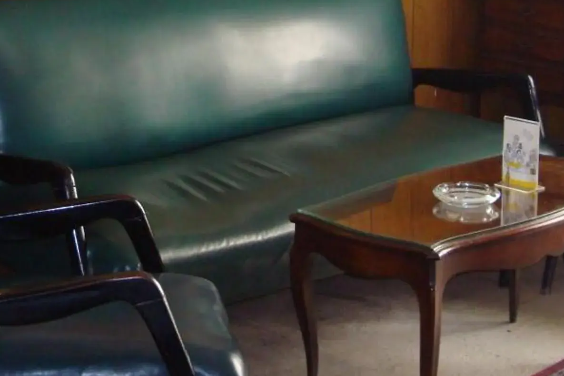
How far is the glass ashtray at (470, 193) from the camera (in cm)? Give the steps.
Opposite edges: (433, 194), (500, 194)
Actual span ~ 16.1 cm
Span in the image = 500 - 433 = 67 px
Focal length ~ 1430 px
Distance = focal length * actual span / span in the image = 1430 * 16.1 / 67 = 343.6 cm
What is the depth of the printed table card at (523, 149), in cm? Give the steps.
Opposite edges: (522, 118), (519, 190)
Actual span ~ 17.6 cm
Span in the image = sqrt((522 - 519)**2 + (190 - 118)**2) = 72 px
Distance = focal length * actual span / span in the image = 1430 * 17.6 / 72 = 349.6 cm
